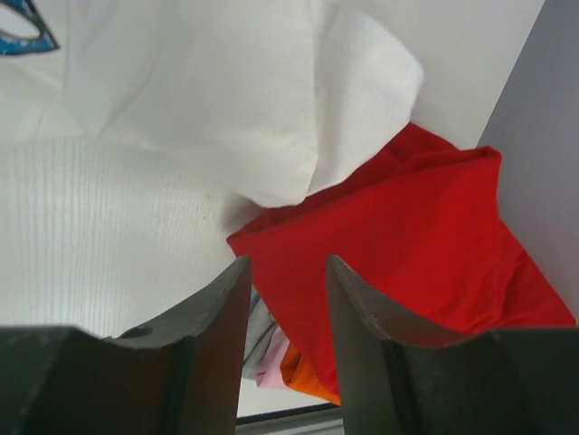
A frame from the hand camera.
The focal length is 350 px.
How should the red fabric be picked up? Pinch a folded edge gently.
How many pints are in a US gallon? 8 pints
camera-to-spot at pixel [157, 275] minus camera-to-spot located at [181, 118] in cm? 6.6cm.
Work out whether the red t-shirt located at [407, 236] or the spot at pixel [416, 39] is the more distant one. The spot at pixel [416, 39].
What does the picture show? A dark two-fingered gripper is above folded red fabric, with white fabric beside it and grey, pink and orange fabric peeking out below, on a pale surface.
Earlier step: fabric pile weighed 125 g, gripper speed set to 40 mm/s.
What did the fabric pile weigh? 125 g
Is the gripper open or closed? The gripper is partly open, with a gap between its fingers.
